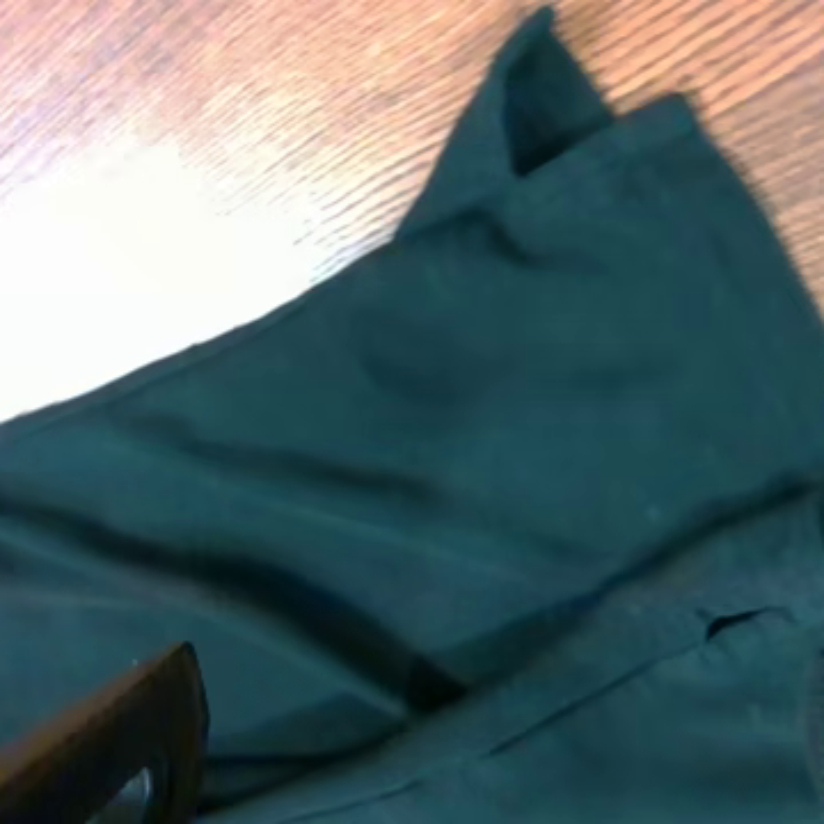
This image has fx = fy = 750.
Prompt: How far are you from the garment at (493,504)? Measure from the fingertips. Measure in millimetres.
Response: 128 millimetres

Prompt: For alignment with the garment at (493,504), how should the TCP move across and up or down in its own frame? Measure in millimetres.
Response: left: 9 millimetres, down: 47 millimetres

